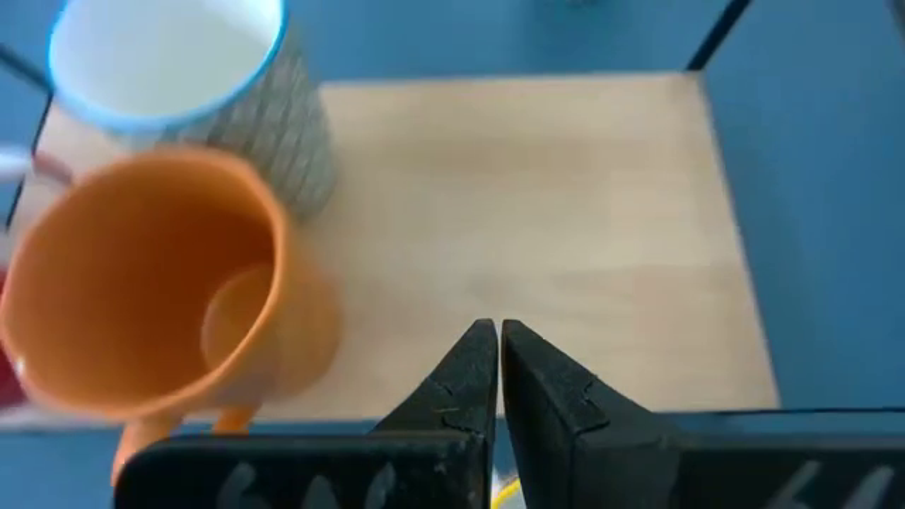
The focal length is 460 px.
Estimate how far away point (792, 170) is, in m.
0.293
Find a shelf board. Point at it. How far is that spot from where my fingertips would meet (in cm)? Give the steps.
Where the fingertips would meet: at (498, 339), depth ~ 11.0 cm
Shelf board: at (567, 212), depth ~ 24.4 cm
Forward = object depth - fingertip depth = 24.4 - 11.0 = 13.4 cm
Right of the fingertips ~ 4.9 cm
Down from the fingertips ~ -4.4 cm
Distance = sqrt(forward**2 + right**2 + down**2) = sqrt(13.4**2 + 4.9**2 + (-4.4)**2) = 14.9 cm
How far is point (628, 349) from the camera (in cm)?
21.7
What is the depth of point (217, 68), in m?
0.152
